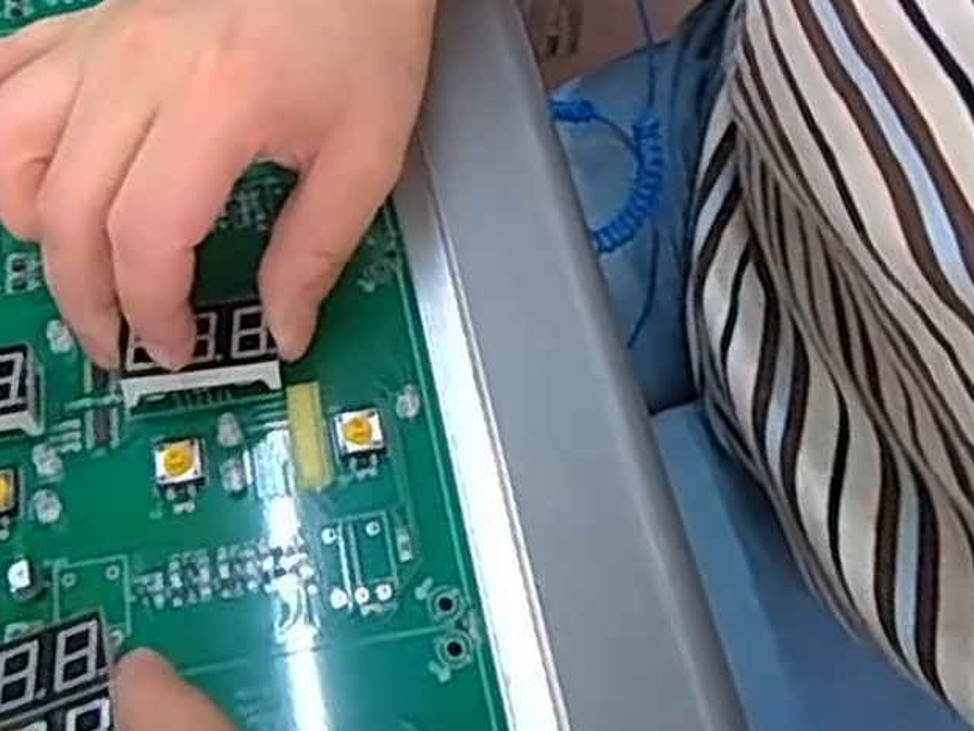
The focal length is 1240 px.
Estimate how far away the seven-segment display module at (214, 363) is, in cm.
30.5
